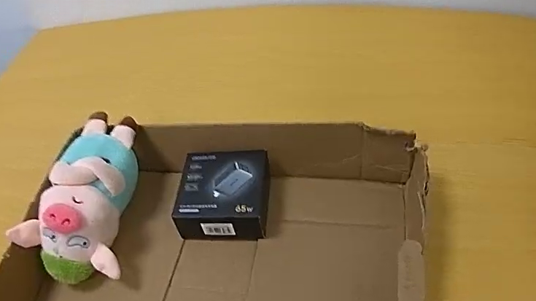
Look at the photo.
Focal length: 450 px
Would the black box go between two walls 20 cm apart?
a: No
b: Yes
Answer: b
